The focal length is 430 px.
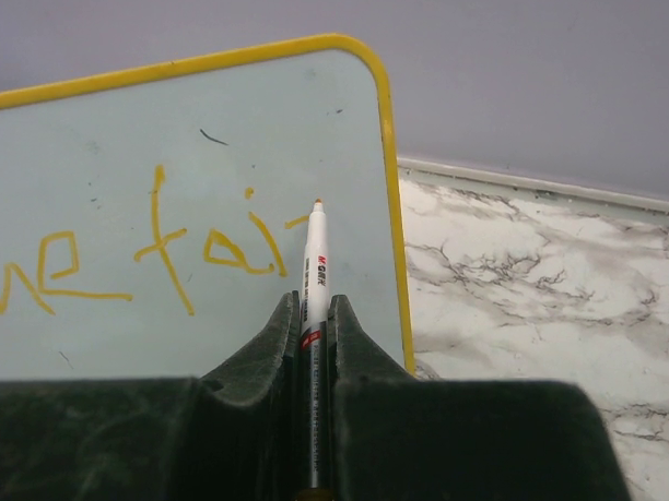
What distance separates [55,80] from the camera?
0.619 m

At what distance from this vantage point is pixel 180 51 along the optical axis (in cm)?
50.6

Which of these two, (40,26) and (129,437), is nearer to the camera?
(129,437)

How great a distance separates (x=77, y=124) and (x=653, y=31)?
1.371 ft

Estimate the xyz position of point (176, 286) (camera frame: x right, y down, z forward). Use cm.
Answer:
(-8.2, 1.9, 22.2)

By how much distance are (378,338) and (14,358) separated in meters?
0.200

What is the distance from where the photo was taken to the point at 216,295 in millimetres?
226

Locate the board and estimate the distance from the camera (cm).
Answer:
[95,127], 18.2 cm

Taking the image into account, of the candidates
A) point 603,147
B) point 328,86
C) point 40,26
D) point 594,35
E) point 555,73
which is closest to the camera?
point 328,86

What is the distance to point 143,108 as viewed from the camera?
0.593 feet

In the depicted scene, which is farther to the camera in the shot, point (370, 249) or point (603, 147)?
point (603, 147)

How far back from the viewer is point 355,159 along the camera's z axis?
19.8 centimetres

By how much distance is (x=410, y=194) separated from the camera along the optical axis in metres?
0.479

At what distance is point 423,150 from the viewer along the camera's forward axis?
1.675 feet

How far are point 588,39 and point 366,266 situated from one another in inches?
12.07

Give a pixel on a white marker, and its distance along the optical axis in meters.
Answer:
(314, 263), 0.158 meters

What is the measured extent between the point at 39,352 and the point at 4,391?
243mm

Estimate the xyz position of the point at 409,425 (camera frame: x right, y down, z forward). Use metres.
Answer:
(0.006, 0.013, 0.032)

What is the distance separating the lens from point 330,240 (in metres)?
0.215
